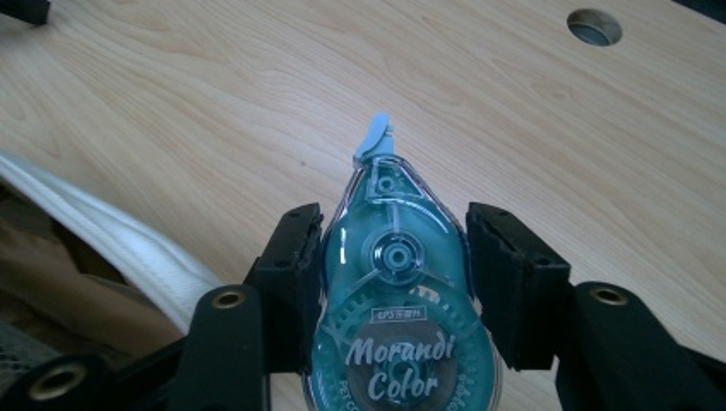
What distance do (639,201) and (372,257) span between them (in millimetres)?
260

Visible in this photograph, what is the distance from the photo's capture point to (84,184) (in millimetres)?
253

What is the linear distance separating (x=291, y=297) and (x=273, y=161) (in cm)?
20.5

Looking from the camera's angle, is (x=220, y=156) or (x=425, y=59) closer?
(x=220, y=156)

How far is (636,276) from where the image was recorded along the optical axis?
239 mm

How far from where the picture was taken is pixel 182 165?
261 millimetres

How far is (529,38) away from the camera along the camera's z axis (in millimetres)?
328

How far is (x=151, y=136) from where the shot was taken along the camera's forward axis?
272mm

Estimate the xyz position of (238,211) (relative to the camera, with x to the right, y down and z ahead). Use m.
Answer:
(-0.082, 0.004, 0.248)

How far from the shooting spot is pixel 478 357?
3.42 inches

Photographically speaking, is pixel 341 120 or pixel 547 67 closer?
pixel 341 120

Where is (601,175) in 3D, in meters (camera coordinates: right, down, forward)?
(0.175, -0.022, 0.270)

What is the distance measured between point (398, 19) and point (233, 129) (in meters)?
0.177

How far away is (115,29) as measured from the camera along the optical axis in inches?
12.58

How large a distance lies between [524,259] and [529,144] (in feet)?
0.766

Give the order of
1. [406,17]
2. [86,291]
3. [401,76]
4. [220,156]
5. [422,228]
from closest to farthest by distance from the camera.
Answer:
1. [422,228]
2. [86,291]
3. [220,156]
4. [401,76]
5. [406,17]

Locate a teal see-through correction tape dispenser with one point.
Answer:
(394,297)

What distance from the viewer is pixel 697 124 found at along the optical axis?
0.964ft
